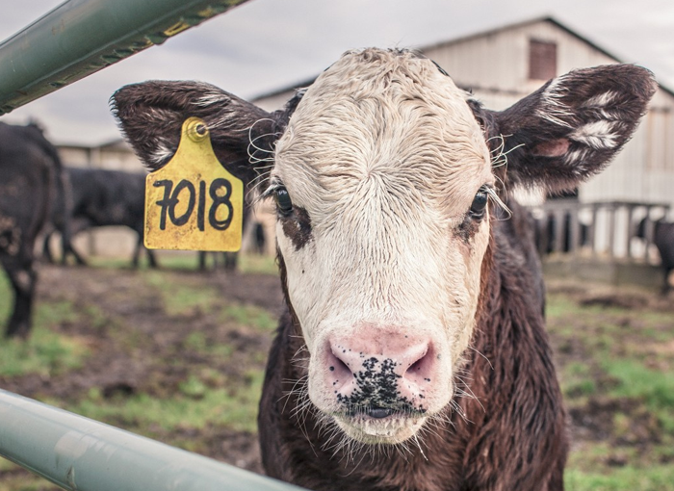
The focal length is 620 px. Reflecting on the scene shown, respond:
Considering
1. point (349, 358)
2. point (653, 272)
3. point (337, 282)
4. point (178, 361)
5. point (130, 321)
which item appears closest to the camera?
point (349, 358)

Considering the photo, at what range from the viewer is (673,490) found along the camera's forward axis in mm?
3498

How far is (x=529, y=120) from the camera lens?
81.5 inches

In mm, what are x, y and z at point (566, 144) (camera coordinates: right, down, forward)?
(816, -357, 2191)

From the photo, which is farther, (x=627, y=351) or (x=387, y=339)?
(x=627, y=351)

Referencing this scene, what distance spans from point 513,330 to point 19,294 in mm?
6107

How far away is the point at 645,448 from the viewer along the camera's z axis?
413 cm

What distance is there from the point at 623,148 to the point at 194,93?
4.97ft

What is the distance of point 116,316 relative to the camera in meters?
8.12

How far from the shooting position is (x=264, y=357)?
646 cm

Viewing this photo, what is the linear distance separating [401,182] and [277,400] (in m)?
0.96

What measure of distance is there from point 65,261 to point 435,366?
1385 centimetres

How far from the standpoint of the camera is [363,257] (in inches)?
60.1

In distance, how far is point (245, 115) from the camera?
2123mm

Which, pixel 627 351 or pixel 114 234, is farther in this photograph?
pixel 114 234

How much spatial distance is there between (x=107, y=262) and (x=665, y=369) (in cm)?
1294

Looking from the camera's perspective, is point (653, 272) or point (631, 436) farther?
point (653, 272)

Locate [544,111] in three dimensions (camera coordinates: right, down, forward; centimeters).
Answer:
(69, -45, 205)

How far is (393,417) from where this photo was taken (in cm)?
136

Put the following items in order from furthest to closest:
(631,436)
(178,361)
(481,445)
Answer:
(178,361), (631,436), (481,445)

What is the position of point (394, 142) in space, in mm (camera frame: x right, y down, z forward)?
(164, -294, 1767)

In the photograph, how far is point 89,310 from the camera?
27.2 feet

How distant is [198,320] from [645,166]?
17913 millimetres
